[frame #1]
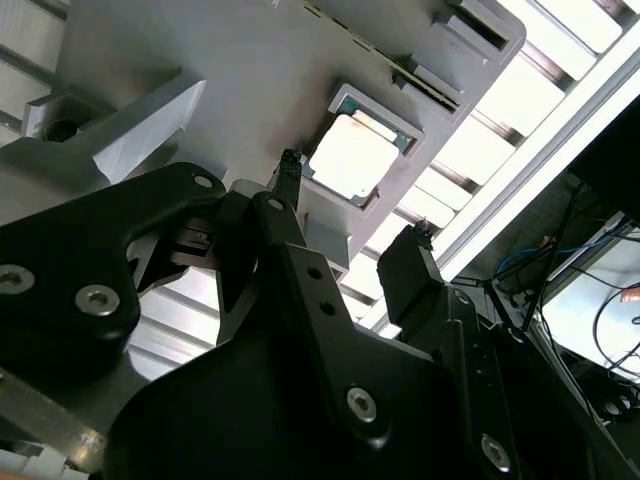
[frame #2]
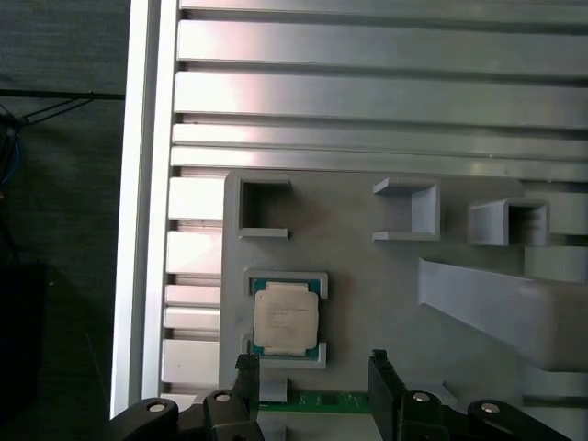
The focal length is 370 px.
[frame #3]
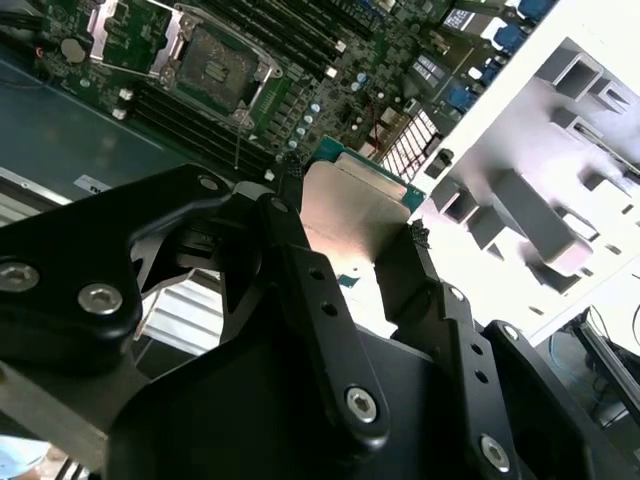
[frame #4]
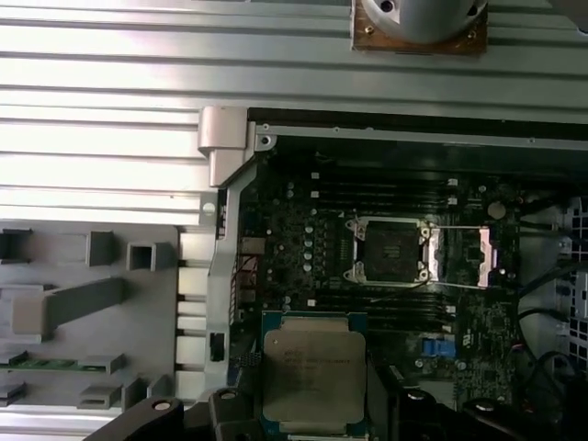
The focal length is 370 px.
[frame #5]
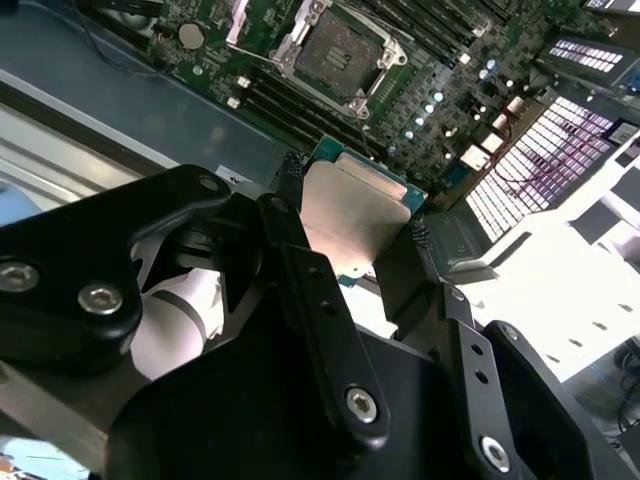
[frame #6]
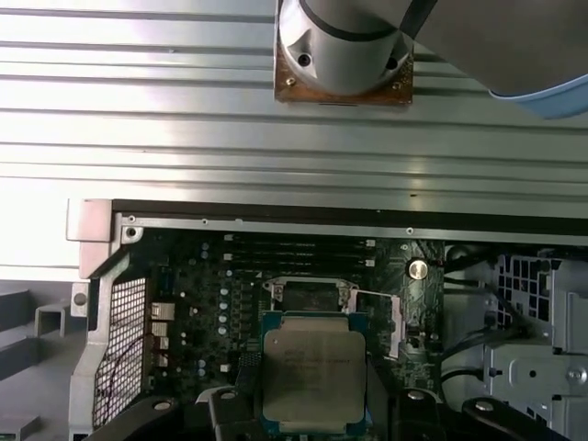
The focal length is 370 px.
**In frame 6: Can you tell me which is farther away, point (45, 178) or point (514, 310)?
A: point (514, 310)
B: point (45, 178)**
B: point (45, 178)

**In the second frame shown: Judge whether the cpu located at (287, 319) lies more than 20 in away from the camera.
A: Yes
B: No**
B: No

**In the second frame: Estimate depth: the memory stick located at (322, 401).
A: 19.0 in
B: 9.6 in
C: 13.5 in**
B: 9.6 in

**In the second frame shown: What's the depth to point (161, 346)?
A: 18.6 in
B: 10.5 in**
B: 10.5 in

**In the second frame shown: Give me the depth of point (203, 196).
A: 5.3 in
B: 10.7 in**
B: 10.7 in

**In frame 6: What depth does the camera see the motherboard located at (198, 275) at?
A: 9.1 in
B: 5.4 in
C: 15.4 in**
C: 15.4 in

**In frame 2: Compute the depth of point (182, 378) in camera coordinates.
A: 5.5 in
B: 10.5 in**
B: 10.5 in

